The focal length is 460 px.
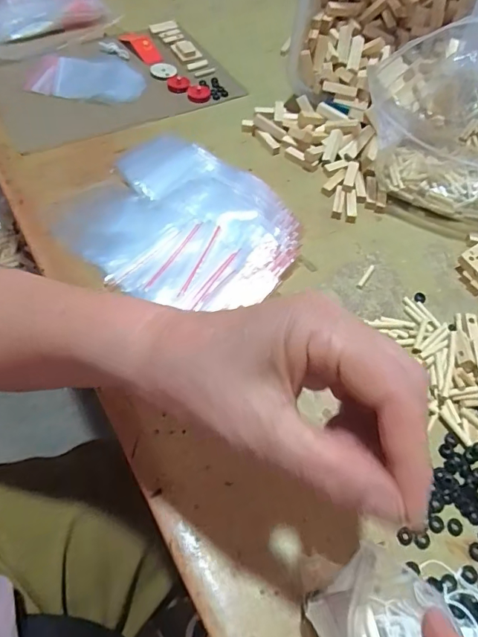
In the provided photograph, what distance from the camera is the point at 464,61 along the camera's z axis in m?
0.447

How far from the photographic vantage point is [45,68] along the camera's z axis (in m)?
0.582

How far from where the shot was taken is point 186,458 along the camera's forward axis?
1.105 feet

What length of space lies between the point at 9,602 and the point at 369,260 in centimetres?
39.0

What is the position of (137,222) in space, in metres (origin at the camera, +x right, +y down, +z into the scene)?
(-0.095, -0.095, 0.440)

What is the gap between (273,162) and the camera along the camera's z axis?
0.519 m

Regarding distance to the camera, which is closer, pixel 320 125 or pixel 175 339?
pixel 175 339

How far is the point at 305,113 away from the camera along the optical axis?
0.519 meters

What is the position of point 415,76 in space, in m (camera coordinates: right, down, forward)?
(0.210, -0.288, 0.502)

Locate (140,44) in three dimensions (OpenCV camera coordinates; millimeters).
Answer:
(-139, -394, 627)

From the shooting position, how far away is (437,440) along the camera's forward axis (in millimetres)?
352

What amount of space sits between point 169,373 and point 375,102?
1.517ft

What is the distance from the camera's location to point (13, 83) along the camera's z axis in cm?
55.3

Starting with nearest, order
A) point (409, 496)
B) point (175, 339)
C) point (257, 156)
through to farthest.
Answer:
point (409, 496)
point (175, 339)
point (257, 156)

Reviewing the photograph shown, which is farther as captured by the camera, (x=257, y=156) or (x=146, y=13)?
(x=146, y=13)

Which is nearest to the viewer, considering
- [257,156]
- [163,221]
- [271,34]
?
[163,221]

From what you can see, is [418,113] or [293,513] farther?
[418,113]

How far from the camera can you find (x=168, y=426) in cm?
34.9

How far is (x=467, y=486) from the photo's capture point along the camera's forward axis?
1.091 feet

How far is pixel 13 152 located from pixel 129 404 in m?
0.323

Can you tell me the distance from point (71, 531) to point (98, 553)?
30 mm

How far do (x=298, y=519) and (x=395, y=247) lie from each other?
270 millimetres

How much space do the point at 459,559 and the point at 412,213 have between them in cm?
31.9
